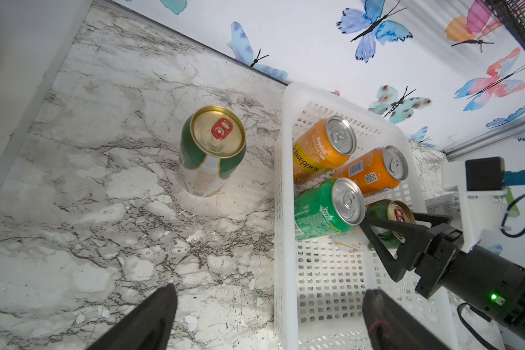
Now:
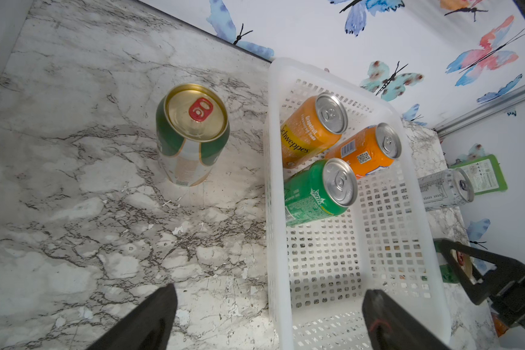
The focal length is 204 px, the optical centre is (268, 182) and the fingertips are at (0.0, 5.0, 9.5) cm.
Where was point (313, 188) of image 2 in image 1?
[322, 205]
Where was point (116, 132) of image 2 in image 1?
[141, 144]
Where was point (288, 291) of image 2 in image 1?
[295, 302]
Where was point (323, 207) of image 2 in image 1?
[331, 224]
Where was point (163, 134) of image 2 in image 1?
[187, 149]
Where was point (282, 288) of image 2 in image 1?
[289, 298]
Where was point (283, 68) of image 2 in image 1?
[297, 91]
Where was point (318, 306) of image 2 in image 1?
[322, 322]
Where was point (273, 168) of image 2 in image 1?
[284, 184]
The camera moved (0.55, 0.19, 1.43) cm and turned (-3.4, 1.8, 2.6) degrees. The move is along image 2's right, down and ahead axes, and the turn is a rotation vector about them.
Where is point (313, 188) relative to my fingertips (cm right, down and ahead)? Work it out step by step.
Match in image 1: (322, 205)
Lens distortion: small
With the camera's turn undone = (322, 205) rotated by (3.4, -1.8, -2.6) degrees = (316, 190)
Shift in x = 316 - 313 = 3 px, too small to triangulate
Depth by eye ≈ 22.1 cm
Right of the camera ≈ 4.9 cm
Down from the camera ≈ 0.5 cm
From the fingertips = (right, down, depth) - fingertips = (4.9, 0.5, 22.1) - (0.0, 5.0, 9.5) = (4.9, -4.5, 12.6) cm
Between the fingers? no
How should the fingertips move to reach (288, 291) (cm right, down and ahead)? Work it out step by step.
Match in image 1: (295, 302)
Lens distortion: small
With the camera's turn undone = (295, 302) rotated by (3.4, -1.8, -2.6) degrees = (293, 285)
Shift in y = 285 - 291 = -6 px, too small to triangulate
Depth by eye ≈ 18.1 cm
Right of the camera ≈ 1.8 cm
Down from the camera ≈ 9.1 cm
From the fingertips = (right, down, depth) - fingertips = (1.8, 9.1, 18.1) - (0.0, 5.0, 9.5) = (1.8, 4.1, 8.6) cm
Between the fingers? no
